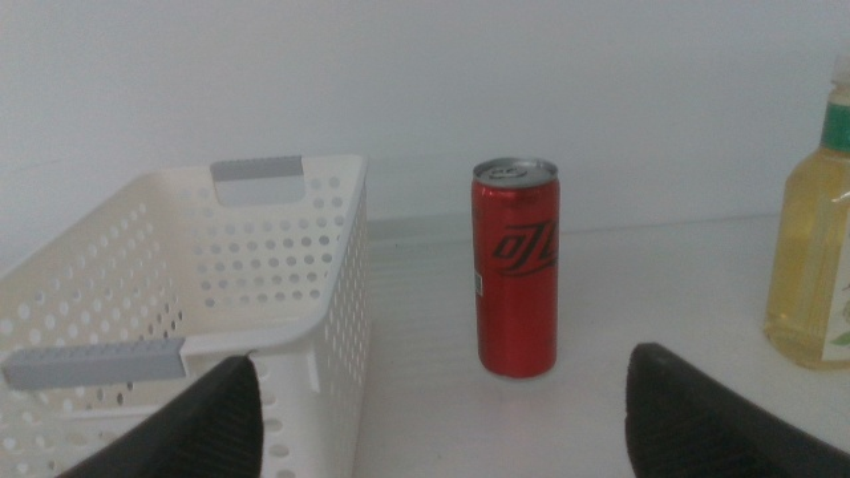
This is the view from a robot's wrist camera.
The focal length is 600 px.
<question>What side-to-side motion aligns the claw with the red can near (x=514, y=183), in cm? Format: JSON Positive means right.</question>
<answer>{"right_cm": 5.0}</answer>
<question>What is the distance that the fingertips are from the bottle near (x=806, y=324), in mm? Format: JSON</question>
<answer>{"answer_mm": 372}</answer>
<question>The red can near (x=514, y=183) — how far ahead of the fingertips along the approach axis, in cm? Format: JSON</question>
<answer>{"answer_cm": 24.5}</answer>
